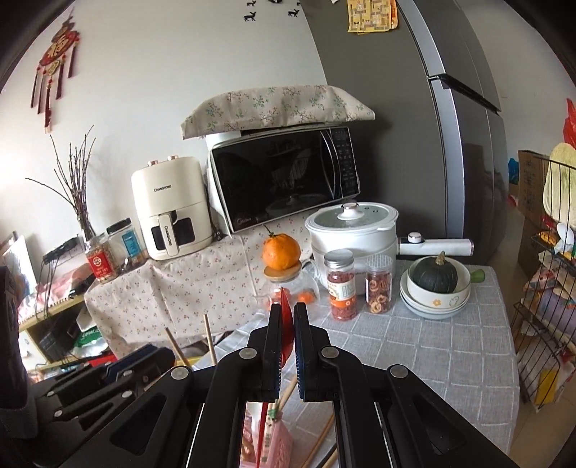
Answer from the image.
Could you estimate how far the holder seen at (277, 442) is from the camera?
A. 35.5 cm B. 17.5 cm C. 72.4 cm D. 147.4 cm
B. 17.5 cm
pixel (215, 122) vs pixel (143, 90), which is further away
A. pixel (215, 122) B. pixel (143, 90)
B. pixel (143, 90)
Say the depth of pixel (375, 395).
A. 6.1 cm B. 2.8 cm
A. 6.1 cm
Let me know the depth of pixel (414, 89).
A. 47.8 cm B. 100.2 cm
A. 47.8 cm
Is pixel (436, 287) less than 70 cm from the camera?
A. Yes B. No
A. Yes
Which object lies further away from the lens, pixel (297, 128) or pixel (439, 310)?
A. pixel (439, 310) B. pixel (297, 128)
B. pixel (297, 128)
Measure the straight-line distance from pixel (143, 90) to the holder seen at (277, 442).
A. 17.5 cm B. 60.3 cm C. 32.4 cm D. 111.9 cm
D. 111.9 cm
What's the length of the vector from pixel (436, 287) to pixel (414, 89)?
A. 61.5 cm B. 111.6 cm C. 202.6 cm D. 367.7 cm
A. 61.5 cm
